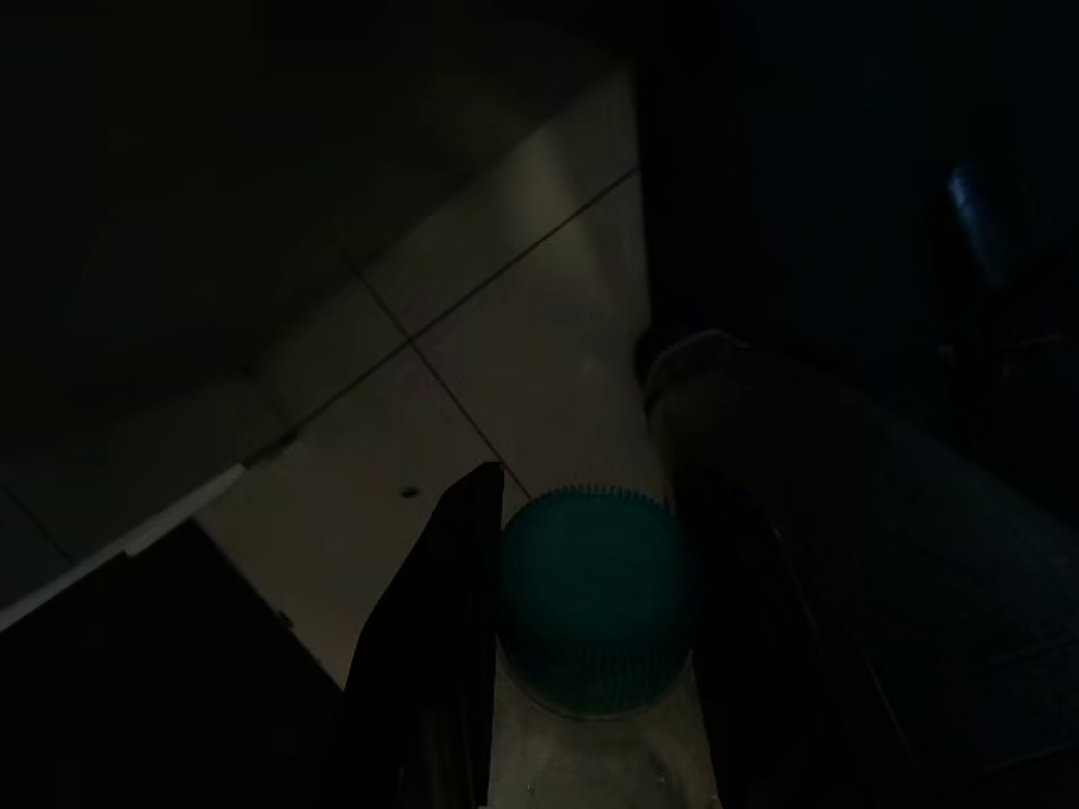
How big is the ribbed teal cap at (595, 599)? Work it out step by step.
Real size ≈ 3.0 cm
Edge pixels: (595, 489), (595, 715)
Size in pixels = 715 - 489 = 226 px
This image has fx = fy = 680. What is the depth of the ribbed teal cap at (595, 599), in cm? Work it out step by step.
Depth = focal length · real size / size in pixels = 680 · 3.0 / 226 = 9.0 cm
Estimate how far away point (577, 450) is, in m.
0.625
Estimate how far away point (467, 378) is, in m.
0.616
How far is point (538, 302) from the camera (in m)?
0.595
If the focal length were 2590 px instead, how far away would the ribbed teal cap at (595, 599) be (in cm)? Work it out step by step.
Depth = focal length · real size / size in pixels = 2590 · 3.0 / 226 = 34.4 cm
